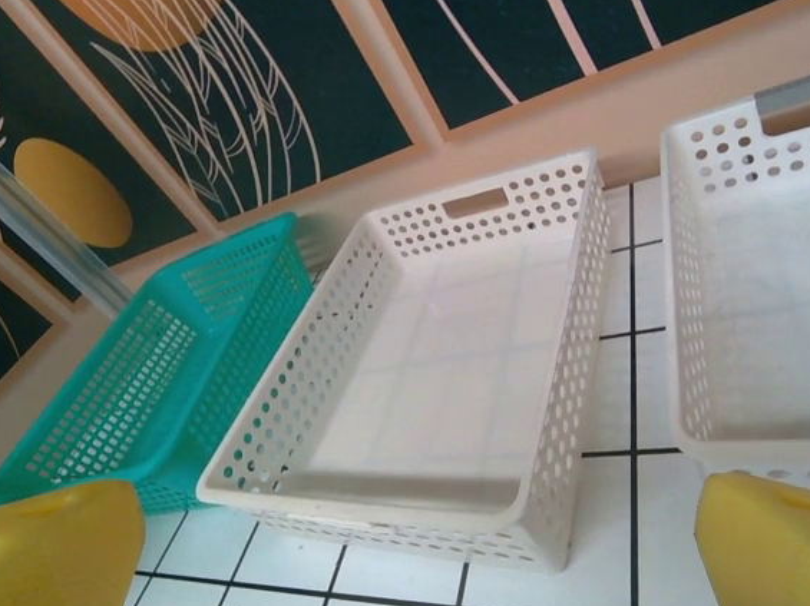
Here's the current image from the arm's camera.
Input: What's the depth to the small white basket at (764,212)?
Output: 0.423 metres
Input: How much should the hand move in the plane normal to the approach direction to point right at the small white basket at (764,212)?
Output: Right 0.268 metres, then down 0.059 metres
